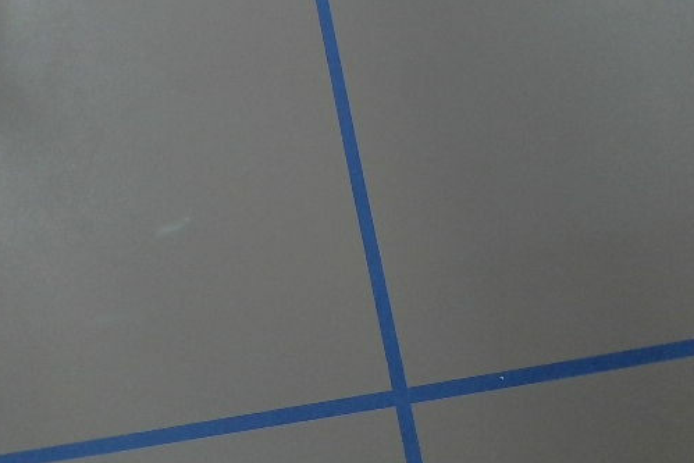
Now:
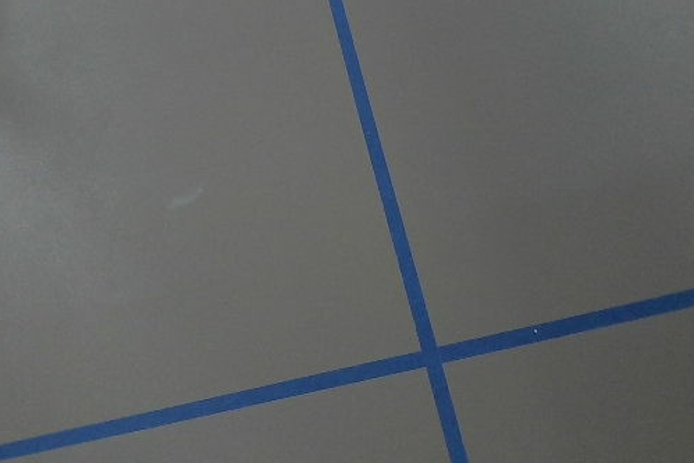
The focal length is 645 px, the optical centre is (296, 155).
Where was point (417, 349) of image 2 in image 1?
[388, 389]
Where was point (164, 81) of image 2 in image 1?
[157, 106]
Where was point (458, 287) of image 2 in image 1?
[431, 330]
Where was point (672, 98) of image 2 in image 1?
[652, 154]
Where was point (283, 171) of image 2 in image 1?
[268, 205]
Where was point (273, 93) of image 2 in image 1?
[262, 125]
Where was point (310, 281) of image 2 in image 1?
[290, 316]
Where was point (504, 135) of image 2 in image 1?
[485, 182]
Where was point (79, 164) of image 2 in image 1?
[71, 185]
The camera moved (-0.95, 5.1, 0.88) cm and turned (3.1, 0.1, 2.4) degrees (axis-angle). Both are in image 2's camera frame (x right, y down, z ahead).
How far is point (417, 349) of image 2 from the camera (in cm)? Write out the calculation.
In image 1: (388, 389)
Lens distortion: small
Corrected for the turn = (388, 389) rotated by (-3.1, -0.1, -2.4) degrees = (399, 425)
Disparity in y = 425 − 349 = 76 px
Pixels from centre = 425 − 155 = 270 px
Depth = (focal length × move down − pixels from centre × move ahead) ÷ disparity = (645 × 5.1 − 270 × 0.88) ÷ 76 = (3289.5 − 237.6) ÷ 76 = 3051.9 ÷ 76 = 40.2 cm
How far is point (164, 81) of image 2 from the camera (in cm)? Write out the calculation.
In image 1: (157, 106)
Lens distortion: small
Corrected for the turn = (157, 106) rotated by (-3.1, -0.1, -2.4) degrees = (155, 147)
Disparity in y = 147 − 81 = 66 px
Pixels from centre = 147 − 155 = -8 px
Depth = (focal length × move down − pixels from centre × move ahead) ÷ disparity = (645 × 5.1 − (-8) × 0.88) ÷ 66 = (3289.5 − (-7.04)) ÷ 66 = 3296.54 ÷ 66 = 49.9 cm
